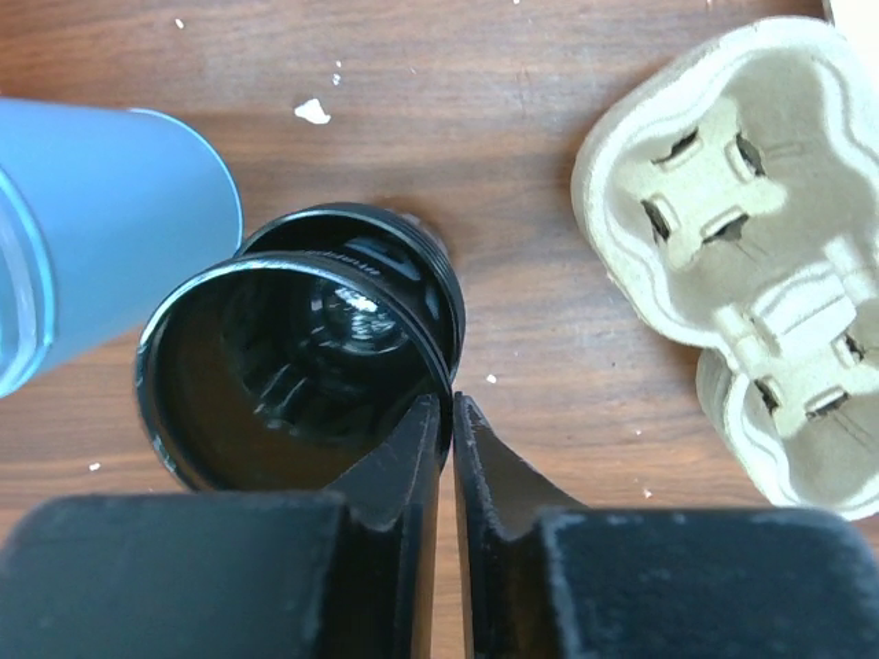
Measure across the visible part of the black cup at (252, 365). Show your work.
True span ≈ 10.5 cm
Opposite edges: (139, 397), (463, 306)
Apparent span = sqrt((463 - 139)^2 + (397 - 306)^2) = 337 px
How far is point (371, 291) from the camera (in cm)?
14.6
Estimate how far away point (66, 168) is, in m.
0.187
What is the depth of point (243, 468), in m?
0.178
